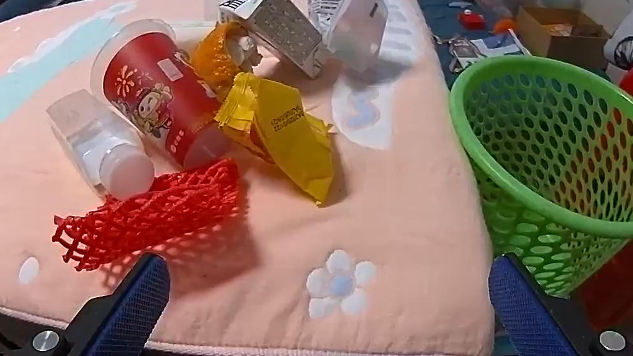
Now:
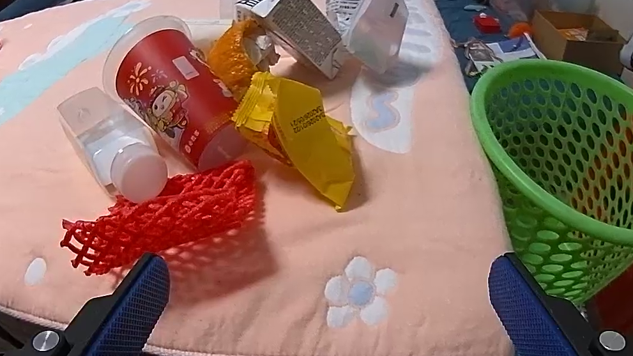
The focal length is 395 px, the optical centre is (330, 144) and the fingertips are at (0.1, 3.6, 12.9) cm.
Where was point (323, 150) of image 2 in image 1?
[303, 147]
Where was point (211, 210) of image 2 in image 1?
[194, 204]
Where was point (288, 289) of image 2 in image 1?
[271, 282]
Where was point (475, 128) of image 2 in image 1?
[454, 124]
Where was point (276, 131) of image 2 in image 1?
[258, 130]
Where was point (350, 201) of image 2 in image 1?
[331, 197]
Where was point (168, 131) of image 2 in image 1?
[154, 132]
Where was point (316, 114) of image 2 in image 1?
[295, 113]
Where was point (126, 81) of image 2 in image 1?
[113, 83]
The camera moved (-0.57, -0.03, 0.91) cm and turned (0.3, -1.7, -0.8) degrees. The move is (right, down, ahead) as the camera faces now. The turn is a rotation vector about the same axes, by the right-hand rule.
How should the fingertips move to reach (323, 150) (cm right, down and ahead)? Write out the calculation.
Same point in image 1: (303, 147)
Lens distortion: small
Without the rotation = (303, 147) rotated by (-0.3, 1.7, 0.8) degrees = (315, 149)
Shift in x = 315 − 323 = -8 px, too small to triangulate
Depth by eye ≈ 25.3 cm
Right of the camera = (x − centre x) × depth / focal length = (323 − 330) × 25.3 / 395 = -0.4 cm
Down from the camera = (y − centre y) × depth / focal length = (150 − 144) × 25.3 / 395 = 0.4 cm
Offset = (right, down, depth) − fingertips = (-0.4, 0.4, 25.3) − (0.1, 3.6, 12.9) = (-0.5, -3.2, 12.4) cm
Between the fingers? no
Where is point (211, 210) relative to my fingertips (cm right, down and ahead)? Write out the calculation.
Same point in image 1: (194, 204)
Lens distortion: small
Without the rotation = (194, 204) rotated by (-0.3, 1.7, 0.8) degrees = (206, 204)
Shift in y = 204 − 210 = -6 px, too small to triangulate
Depth by eye ≈ 19.3 cm
Right of the camera ≈ -6.1 cm
Down from the camera ≈ 3.4 cm
Offset = (right, down, depth) − fingertips = (-6.1, 3.4, 19.3) − (0.1, 3.6, 12.9) = (-6.2, -0.2, 6.4) cm
Between the fingers? no
